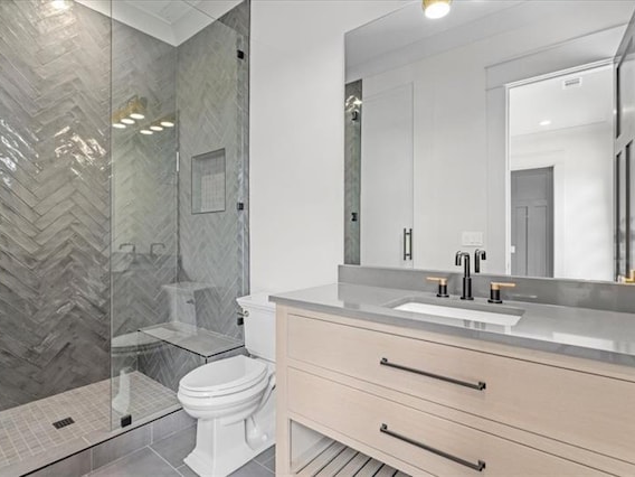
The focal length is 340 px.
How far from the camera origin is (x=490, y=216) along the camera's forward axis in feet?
4.67

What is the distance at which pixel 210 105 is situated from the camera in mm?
2616

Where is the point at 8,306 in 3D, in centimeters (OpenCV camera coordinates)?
(-196, 43, 211)

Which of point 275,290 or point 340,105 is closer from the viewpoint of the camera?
point 340,105

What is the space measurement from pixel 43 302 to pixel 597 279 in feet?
9.86

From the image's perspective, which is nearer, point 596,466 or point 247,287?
point 596,466

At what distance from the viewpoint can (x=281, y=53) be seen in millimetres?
2171

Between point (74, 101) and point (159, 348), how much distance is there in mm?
1854

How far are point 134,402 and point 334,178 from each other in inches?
72.4

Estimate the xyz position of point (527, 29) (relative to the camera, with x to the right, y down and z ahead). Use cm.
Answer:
(81, -81, 136)

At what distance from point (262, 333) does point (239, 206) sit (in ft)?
3.17

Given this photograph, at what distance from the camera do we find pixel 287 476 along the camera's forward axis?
132 centimetres

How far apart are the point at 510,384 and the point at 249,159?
6.69ft

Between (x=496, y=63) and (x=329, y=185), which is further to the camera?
(x=329, y=185)

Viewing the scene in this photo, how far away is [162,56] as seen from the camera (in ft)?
8.69

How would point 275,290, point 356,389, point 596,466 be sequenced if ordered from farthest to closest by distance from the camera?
point 275,290, point 356,389, point 596,466

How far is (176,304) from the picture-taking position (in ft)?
8.60

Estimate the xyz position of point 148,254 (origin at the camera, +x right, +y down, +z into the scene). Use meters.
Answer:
(-1.25, 0.12, 2.49)

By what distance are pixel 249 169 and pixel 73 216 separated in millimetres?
1303

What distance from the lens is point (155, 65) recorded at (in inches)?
102

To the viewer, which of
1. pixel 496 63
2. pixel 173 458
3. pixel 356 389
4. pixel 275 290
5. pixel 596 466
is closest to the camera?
pixel 596 466

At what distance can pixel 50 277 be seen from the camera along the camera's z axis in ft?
7.51

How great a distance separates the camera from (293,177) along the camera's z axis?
2119mm
